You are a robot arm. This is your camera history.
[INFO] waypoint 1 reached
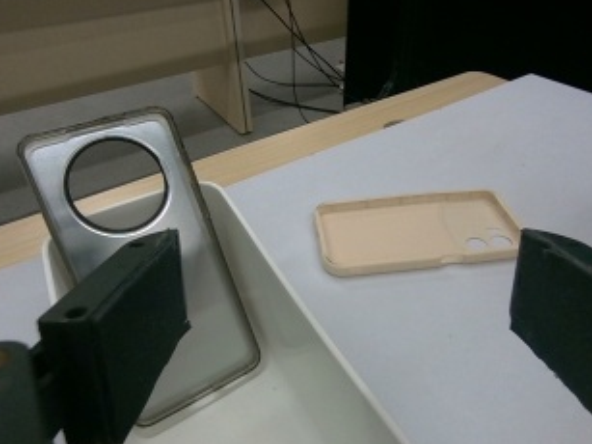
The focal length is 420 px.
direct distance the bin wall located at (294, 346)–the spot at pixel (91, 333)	0.15 metres
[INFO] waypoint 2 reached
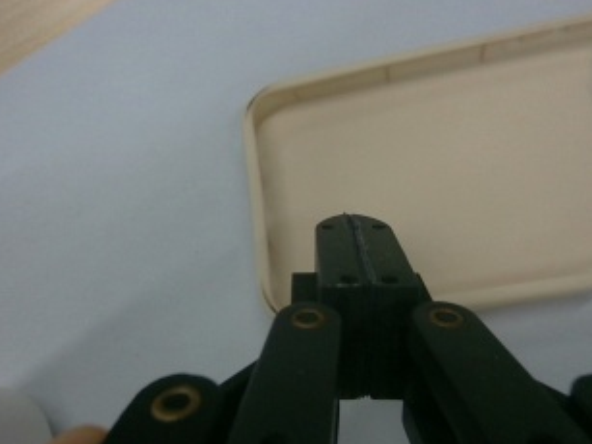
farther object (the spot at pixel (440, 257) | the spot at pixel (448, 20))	the spot at pixel (448, 20)
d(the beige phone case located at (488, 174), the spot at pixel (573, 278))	0.04 metres
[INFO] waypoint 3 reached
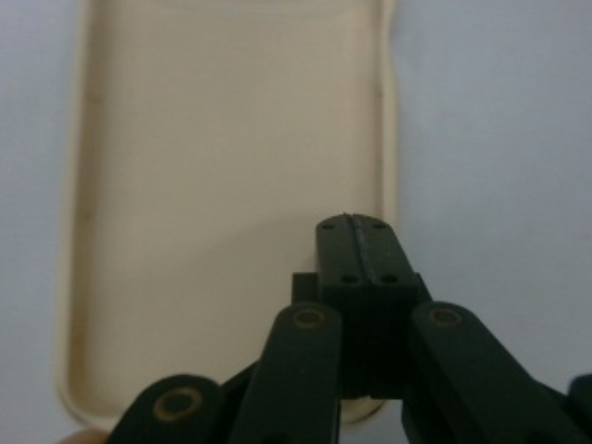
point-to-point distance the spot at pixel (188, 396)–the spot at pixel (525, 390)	0.04 metres
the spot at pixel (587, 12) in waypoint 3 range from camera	0.15 metres
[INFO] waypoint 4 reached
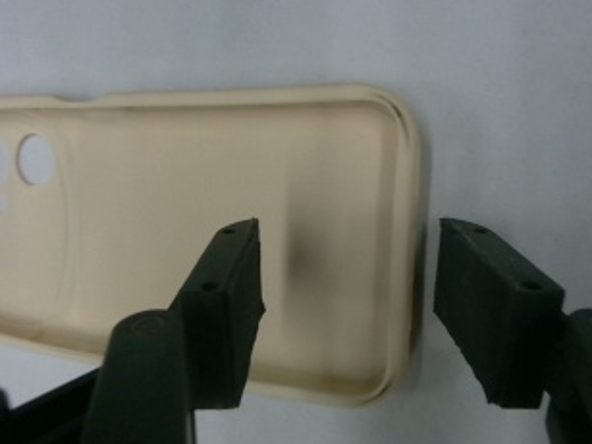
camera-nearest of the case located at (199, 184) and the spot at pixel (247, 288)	the spot at pixel (247, 288)
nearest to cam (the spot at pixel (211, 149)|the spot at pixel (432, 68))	the spot at pixel (432, 68)
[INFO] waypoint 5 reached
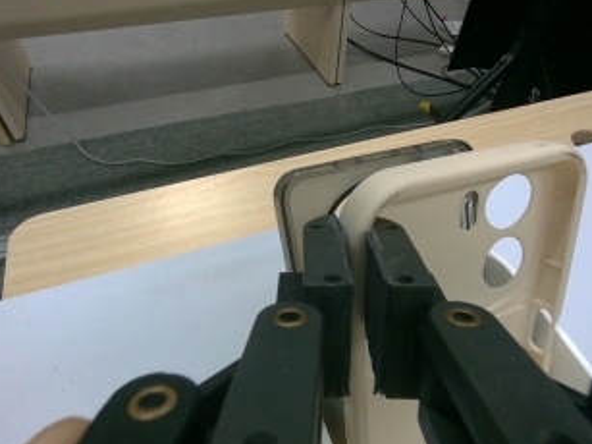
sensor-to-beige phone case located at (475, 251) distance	0.12 metres
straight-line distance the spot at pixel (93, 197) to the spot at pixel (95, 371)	1.19 metres
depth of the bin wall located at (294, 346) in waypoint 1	0.21 metres
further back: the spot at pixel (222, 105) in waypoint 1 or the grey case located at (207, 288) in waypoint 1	the spot at pixel (222, 105) in waypoint 1
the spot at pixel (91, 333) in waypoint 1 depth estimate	0.06 metres
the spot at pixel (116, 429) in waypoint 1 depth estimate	0.07 metres
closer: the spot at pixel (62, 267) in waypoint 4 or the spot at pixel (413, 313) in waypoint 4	the spot at pixel (413, 313) in waypoint 4
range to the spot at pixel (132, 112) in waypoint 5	1.62 metres
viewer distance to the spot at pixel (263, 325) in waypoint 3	0.13 metres
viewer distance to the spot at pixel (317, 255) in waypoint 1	0.34 metres
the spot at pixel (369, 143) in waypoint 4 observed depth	0.11 metres
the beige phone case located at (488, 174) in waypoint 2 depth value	0.13 metres
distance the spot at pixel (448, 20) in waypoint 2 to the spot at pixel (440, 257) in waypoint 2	0.09 metres
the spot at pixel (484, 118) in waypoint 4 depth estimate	0.10 metres
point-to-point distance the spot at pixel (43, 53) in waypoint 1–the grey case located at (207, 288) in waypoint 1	1.47 metres
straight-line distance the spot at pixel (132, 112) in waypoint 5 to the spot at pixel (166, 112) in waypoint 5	0.13 metres
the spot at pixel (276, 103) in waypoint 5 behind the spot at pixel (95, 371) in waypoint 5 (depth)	1.44 metres
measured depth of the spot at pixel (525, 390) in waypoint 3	0.05 metres
